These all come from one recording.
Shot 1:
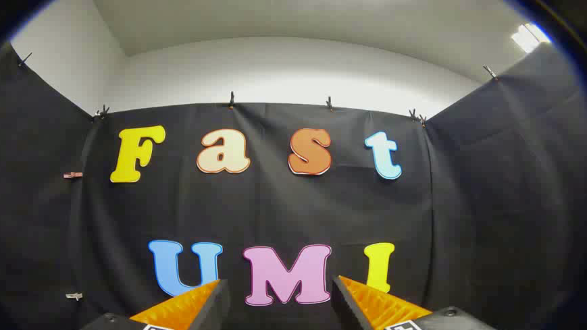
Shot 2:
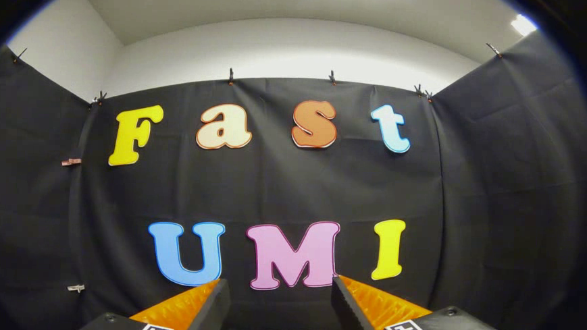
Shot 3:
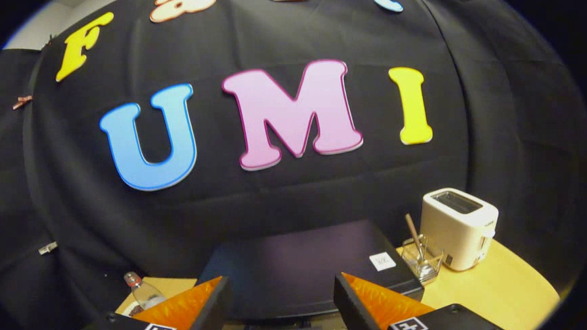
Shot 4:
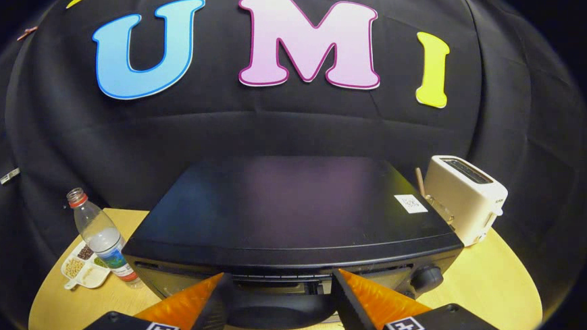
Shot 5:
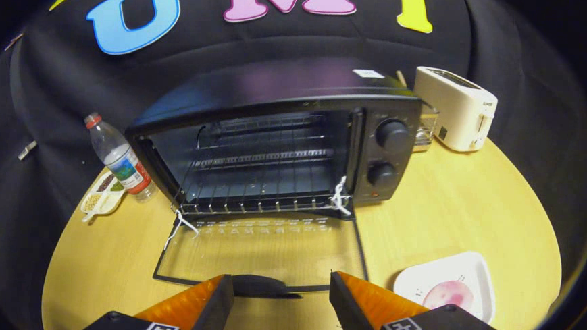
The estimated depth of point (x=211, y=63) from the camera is 51.8 cm.
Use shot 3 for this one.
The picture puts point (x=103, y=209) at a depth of 52.5 cm.
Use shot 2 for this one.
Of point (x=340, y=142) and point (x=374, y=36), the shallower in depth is point (x=340, y=142).
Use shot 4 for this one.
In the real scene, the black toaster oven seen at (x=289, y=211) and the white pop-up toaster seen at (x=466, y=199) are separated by 39.7 cm, point to point.
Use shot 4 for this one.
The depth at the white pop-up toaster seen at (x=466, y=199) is 35.0 cm.
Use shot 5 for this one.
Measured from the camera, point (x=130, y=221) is 31.1 cm away.
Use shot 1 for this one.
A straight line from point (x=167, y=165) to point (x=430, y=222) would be 125.6 cm long.
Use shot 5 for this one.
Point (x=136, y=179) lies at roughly 31.9 cm from the camera.
